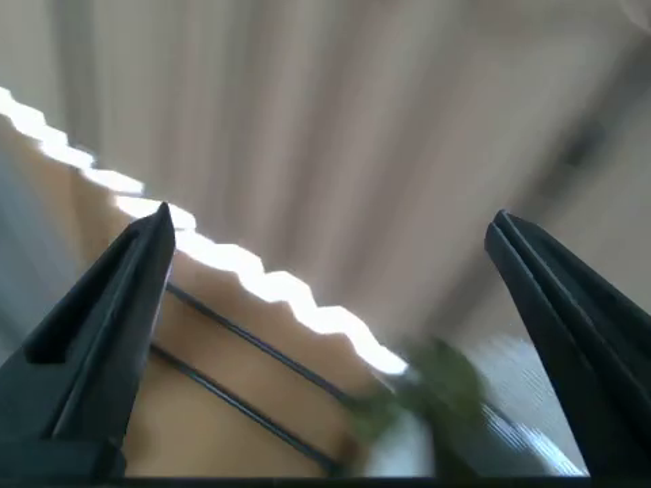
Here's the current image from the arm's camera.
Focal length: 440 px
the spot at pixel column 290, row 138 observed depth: 90.3 cm
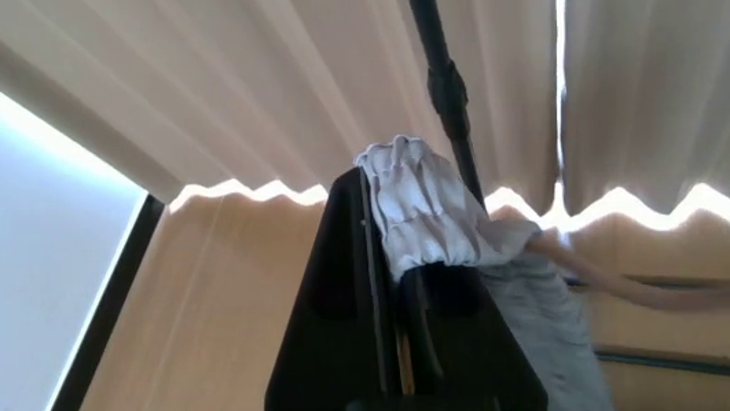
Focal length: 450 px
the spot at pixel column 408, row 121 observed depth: 95.4 cm
